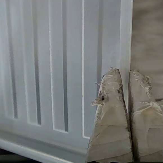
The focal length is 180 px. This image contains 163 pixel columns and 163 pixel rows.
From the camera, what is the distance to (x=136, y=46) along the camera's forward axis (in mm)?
510

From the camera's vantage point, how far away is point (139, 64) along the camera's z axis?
527mm

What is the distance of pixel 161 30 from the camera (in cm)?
47.6

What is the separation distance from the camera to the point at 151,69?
52.2 centimetres
